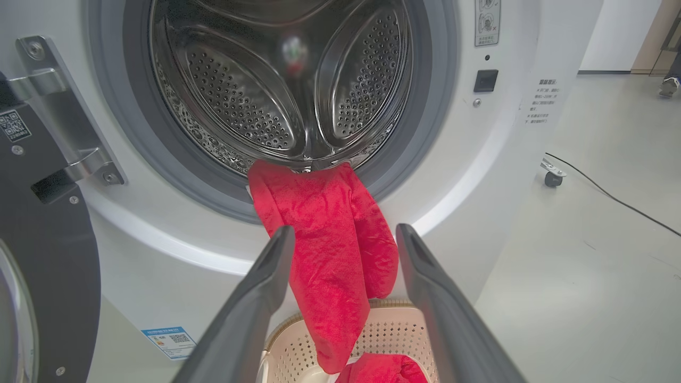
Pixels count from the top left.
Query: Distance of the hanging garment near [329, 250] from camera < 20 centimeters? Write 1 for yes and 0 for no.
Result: 0
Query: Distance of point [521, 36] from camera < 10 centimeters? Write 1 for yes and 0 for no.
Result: 0
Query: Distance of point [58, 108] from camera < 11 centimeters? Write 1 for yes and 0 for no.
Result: 0
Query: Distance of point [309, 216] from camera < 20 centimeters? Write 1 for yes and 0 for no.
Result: 0
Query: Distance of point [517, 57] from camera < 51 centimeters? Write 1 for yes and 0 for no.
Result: 1
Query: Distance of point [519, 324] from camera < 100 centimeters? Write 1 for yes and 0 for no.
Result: 1
